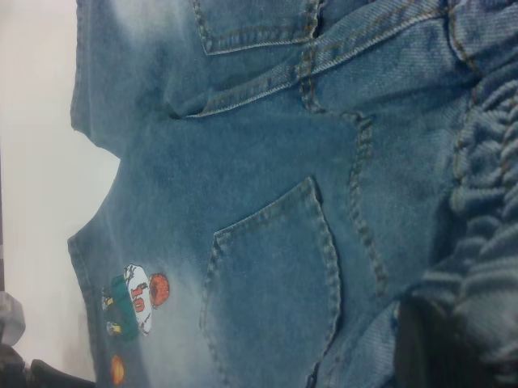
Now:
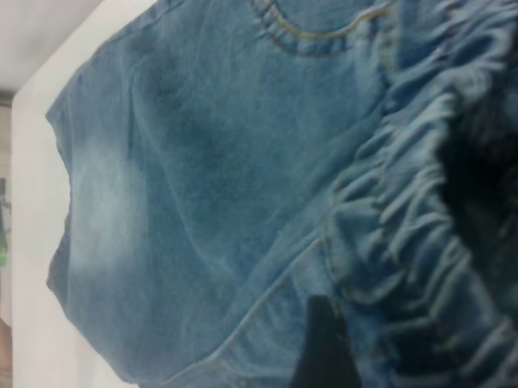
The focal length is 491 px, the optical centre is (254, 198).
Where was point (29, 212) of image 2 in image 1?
[21, 99]
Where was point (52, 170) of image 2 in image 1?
[46, 45]
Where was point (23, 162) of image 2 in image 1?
[13, 55]
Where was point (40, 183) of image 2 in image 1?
[33, 64]
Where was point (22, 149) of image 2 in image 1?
[11, 44]
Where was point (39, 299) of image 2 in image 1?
[34, 176]
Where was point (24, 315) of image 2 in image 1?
[17, 202]
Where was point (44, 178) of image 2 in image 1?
[38, 57]
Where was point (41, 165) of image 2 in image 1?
[34, 46]
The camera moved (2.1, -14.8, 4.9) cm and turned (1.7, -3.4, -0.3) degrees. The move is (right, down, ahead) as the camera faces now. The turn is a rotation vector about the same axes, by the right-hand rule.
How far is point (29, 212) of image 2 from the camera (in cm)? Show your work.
Same point in image 1: (21, 99)
Lens distortion: small
With the camera's turn undone = (21, 99) rotated by (-1.7, 3.4, 0.3) degrees = (57, 115)
Parallax in y = 115 - 212 = -97 px
Pixels from centre = 115 - 198 = -83 px
Depth = (focal length · move down - pixels from centre · move ahead) / parallax = (491 · (-14.8) - (-83) · 4.9) / (-97) = (-7266.8 - (-406.7)) / (-97) = -6860.1 / (-97) = 70.7 cm
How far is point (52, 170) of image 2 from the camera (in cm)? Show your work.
Same point in image 1: (46, 45)
Lens distortion: small
With the camera's turn undone = (46, 45) rotated by (-1.7, 3.4, 0.3) degrees = (82, 63)
Parallax in y = 63 - 170 = -107 px
Pixels from centre = 63 - 198 = -135 px
Depth = (focal length · move down - pixels from centre · move ahead) / parallax = (491 · (-14.8) - (-135) · 4.9) / (-107) = (-7266.8 - (-661.5)) / (-107) = -6605.3 / (-107) = 61.7 cm
